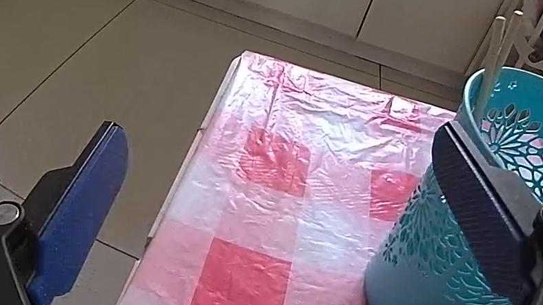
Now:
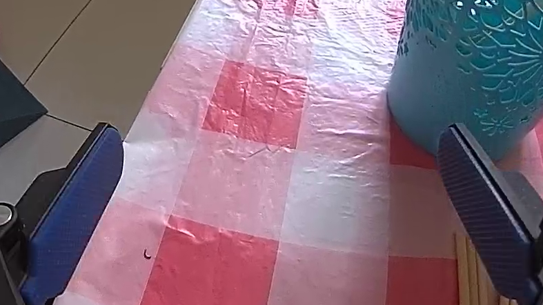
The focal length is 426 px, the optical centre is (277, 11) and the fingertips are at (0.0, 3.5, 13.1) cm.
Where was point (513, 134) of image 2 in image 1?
out of view
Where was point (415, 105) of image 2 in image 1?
out of view
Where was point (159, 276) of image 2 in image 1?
out of view
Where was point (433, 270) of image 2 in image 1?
out of view
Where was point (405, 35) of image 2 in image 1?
[395, 246]
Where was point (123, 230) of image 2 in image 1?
out of view
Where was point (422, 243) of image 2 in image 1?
out of view
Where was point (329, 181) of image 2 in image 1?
out of view
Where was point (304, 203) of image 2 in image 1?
out of view
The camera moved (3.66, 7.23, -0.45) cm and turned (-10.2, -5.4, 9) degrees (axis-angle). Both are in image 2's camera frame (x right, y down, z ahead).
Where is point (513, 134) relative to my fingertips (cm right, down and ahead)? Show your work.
Same point in image 1: out of view, so can't triangulate
Estimated depth ≈ 20.4 cm
Right of the camera ≈ 13.2 cm
Down from the camera ≈ 6.8 cm
From the fingertips = (right, down, depth) - fingertips = (13.2, 6.8, 20.4) - (0.0, 3.5, 13.1) = (13.2, 3.3, 7.3) cm
Is that point where the fingertips would close? no
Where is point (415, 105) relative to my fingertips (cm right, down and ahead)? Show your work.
Same point in image 1: out of view, so can't triangulate
Estimated depth ≈ 22.8 cm
Right of the camera ≈ 7.8 cm
Down from the camera ≈ 5.3 cm
From the fingertips = (right, down, depth) - fingertips = (7.8, 5.3, 22.8) - (0.0, 3.5, 13.1) = (7.8, 1.8, 9.7) cm
Is that point where the fingertips would close? no
